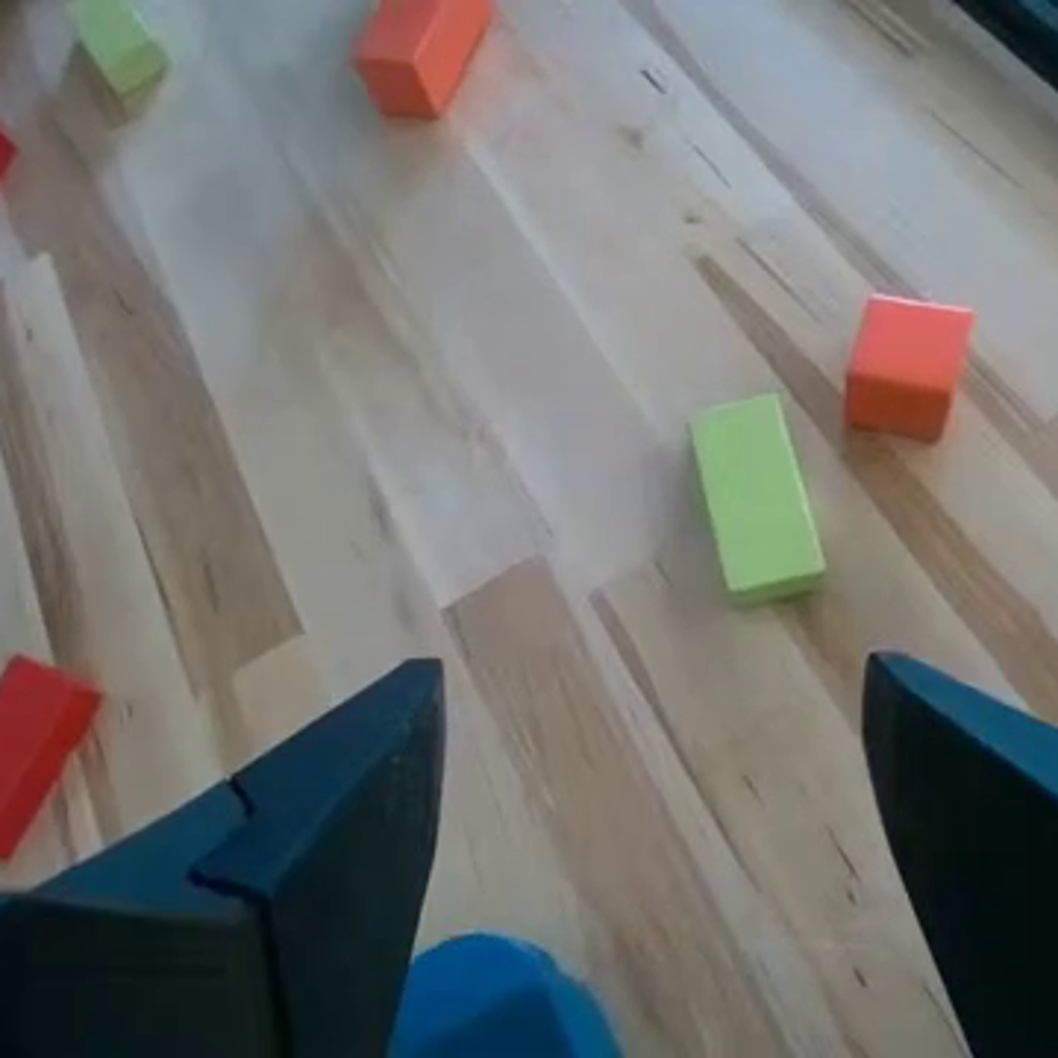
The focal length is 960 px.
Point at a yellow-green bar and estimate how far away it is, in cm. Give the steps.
Position in the image: (753, 501)
Edges: (732, 405), (780, 599)
Span in pixels = √((780 - 732)² + (599 - 405)²) = 200 px
Actual span ≈ 6.3 cm
Depth = focal length · actual span / span in pixels = 960 · 6.3 / 200 = 30.2 cm
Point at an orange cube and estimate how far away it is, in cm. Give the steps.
Position in the image: (906, 362)
Edges: (895, 436), (919, 300)
Span in pixels = √((919 - 895)² + (436 - 300)²) = 138 px
Actual span ≈ 4.1 cm
Depth = focal length · actual span / span in pixels = 960 · 4.1 / 138 = 28.5 cm
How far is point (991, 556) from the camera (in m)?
0.28
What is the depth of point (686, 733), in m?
0.28
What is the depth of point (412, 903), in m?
0.09
